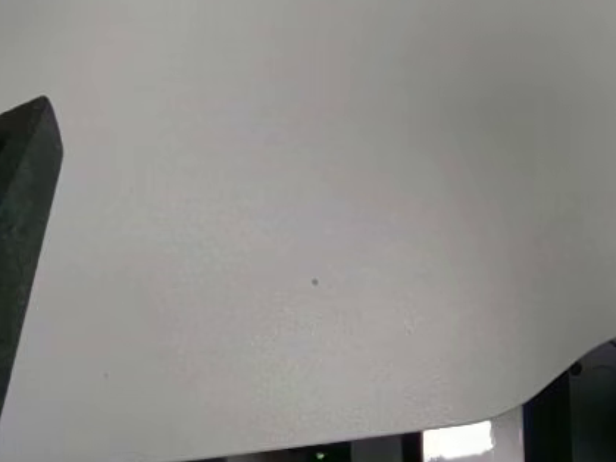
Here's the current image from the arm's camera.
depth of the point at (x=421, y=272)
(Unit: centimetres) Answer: 30.4cm
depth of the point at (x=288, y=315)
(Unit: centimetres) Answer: 29.6cm
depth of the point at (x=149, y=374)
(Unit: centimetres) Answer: 28.8cm
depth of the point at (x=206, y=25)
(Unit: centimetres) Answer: 27.9cm
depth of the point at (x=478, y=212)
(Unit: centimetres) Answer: 30.6cm
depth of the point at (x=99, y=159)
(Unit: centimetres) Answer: 27.7cm
